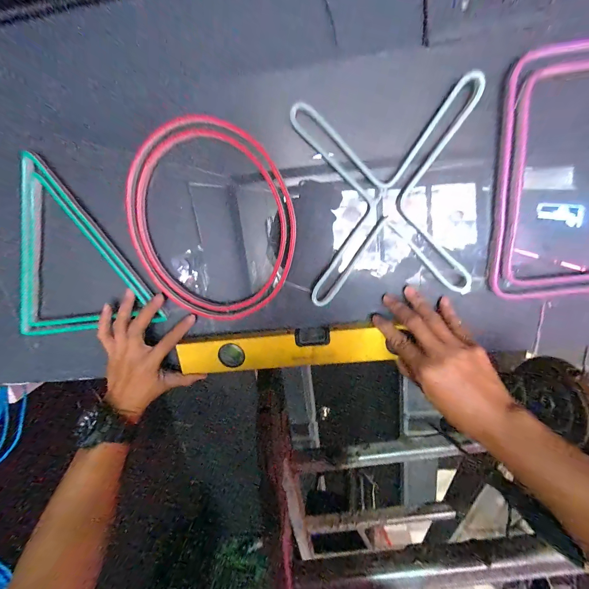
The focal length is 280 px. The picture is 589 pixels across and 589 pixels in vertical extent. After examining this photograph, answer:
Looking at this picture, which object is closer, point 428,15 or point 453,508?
point 428,15

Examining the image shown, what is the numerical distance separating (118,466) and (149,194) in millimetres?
352

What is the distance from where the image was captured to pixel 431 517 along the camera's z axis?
1.900 ft

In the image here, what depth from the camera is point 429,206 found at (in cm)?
34.4

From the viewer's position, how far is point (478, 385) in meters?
0.300

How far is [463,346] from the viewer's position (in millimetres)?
311

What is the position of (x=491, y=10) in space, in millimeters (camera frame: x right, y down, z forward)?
(195, -283, 281)

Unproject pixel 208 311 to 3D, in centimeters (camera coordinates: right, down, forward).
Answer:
(-12.3, 2.4, 40.1)

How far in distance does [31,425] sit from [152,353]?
17.58 inches

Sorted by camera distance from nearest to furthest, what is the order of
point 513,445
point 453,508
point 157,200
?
point 513,445
point 157,200
point 453,508

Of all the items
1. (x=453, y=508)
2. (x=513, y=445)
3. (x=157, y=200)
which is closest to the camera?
(x=513, y=445)

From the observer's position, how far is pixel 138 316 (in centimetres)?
37.5

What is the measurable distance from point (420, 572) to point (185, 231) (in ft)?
1.508

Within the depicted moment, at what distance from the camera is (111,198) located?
1.242 feet

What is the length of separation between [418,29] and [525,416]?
1.356 ft

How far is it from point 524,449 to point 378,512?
1.422 ft

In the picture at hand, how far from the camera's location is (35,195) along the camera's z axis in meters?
0.347

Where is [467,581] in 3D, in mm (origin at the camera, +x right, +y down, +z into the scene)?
(171, 283, 278)

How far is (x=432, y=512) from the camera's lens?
58.2 cm

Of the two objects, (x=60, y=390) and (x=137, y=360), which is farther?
(x=60, y=390)

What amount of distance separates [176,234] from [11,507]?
2.231ft

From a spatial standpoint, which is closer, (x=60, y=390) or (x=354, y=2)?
(x=354, y=2)

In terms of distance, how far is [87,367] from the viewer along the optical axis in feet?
2.049
